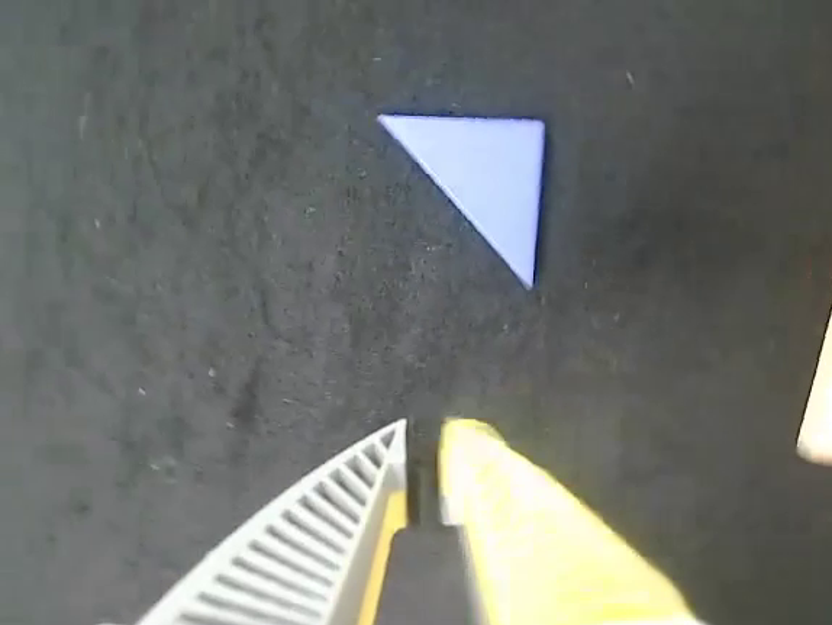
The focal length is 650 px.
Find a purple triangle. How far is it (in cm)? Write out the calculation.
Position in the image: (487, 177)
Endpoints: (453, 204), (544, 123)
Span in pixels = √((544 − 453)² + (204 − 123)²) = 122 px
Physical span ≈ 3.6 cm
Depth = focal length × physical span / span in pixels = 650 × 3.6 / 122 = 19.2 cm
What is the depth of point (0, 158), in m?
0.20
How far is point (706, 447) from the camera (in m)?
0.22
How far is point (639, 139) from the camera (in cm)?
19.8
